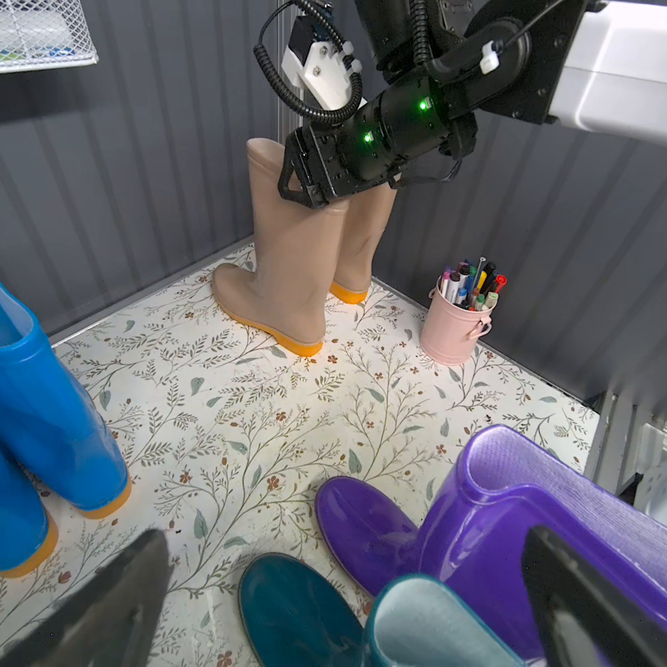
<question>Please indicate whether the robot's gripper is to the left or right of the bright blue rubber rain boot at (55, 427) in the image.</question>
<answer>right</answer>
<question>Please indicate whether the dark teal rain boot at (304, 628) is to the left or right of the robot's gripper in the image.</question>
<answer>left</answer>
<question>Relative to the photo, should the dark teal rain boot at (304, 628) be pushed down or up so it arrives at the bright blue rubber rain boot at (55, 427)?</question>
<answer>up</answer>
